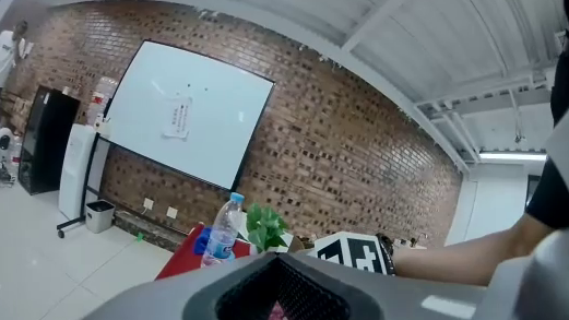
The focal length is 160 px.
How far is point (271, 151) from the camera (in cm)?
151.5
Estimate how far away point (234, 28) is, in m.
1.369
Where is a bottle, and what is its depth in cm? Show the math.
Pixel: (225, 229)
Edges: (212, 227), (237, 235)
Size in pixels = √((237 − 212)² + (235 − 227)²) = 26 px
True size ≈ 6.4 cm
Depth = focal length × true size ÷ size in pixels = 160 × 6.4 ÷ 26 = 39.4 cm
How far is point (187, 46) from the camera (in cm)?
128.9
